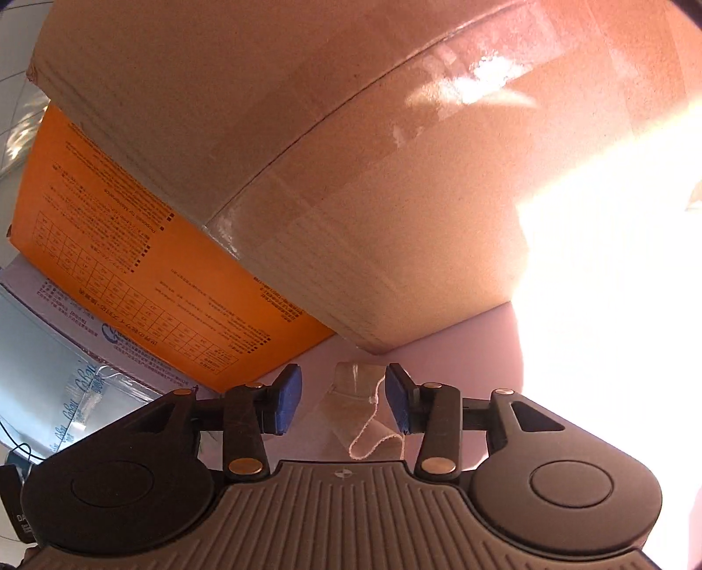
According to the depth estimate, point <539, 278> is 13.4 centimetres from the camera.
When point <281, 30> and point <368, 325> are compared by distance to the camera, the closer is point <281, 30>.
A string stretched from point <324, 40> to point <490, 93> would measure 5.0 centimetres.
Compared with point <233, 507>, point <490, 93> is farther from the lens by 3.3 centimetres.
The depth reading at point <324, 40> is 6.8 centimetres.
